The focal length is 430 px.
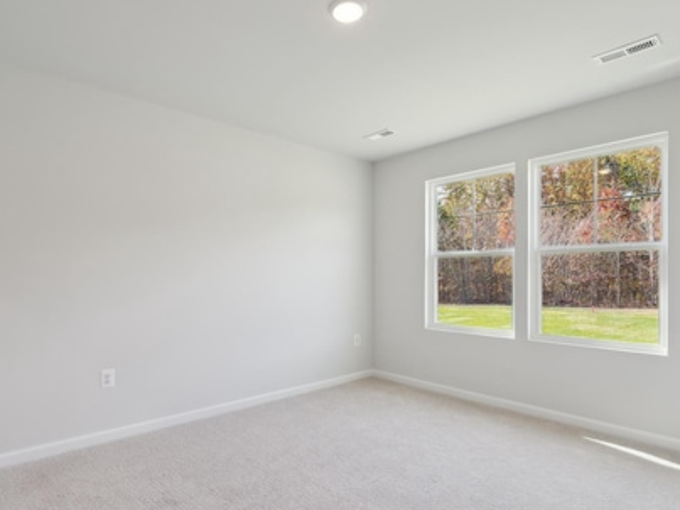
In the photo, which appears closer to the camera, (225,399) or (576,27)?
(576,27)

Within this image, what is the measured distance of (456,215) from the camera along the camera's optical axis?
431cm

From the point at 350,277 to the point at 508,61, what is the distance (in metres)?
2.54

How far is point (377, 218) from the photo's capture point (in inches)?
191

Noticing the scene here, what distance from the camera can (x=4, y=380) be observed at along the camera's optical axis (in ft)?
7.92

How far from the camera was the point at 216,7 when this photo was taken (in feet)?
6.88

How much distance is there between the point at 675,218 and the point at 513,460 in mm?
1926

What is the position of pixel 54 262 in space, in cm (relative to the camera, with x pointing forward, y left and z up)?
(264, 187, -5)

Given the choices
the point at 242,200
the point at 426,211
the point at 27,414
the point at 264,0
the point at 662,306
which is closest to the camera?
the point at 264,0

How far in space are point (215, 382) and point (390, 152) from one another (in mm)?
2893

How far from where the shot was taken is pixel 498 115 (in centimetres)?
361

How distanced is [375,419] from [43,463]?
7.59ft

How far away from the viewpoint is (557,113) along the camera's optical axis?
3558mm

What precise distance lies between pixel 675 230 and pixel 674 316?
22.6 inches

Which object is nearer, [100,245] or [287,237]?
[100,245]

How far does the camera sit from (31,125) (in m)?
2.59

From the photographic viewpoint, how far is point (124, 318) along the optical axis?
9.65ft

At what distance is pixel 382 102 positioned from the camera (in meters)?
3.25

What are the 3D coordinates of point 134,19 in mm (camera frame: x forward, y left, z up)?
(2150, 1058, 1193)

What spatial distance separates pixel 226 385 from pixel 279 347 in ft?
2.03

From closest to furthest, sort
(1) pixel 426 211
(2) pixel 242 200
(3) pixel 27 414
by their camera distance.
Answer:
(3) pixel 27 414
(2) pixel 242 200
(1) pixel 426 211

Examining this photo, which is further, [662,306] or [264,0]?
[662,306]

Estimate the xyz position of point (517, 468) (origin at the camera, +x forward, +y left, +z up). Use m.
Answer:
(2.59, -1.05, -1.29)
